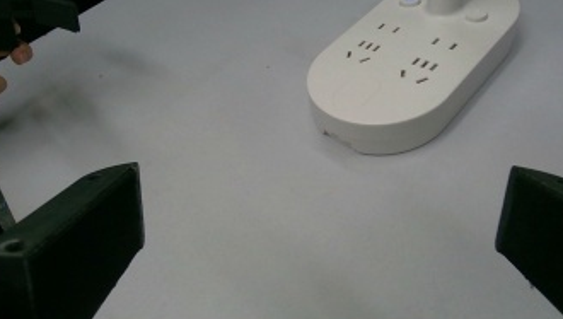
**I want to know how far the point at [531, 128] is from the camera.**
Maybe 22.2 cm.

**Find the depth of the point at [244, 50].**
I'd estimate 35.5 cm.

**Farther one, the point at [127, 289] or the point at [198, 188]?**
The point at [198, 188], by depth.

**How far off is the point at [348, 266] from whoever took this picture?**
Roughly 20.0 cm.

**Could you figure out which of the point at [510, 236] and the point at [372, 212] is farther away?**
The point at [372, 212], by depth.

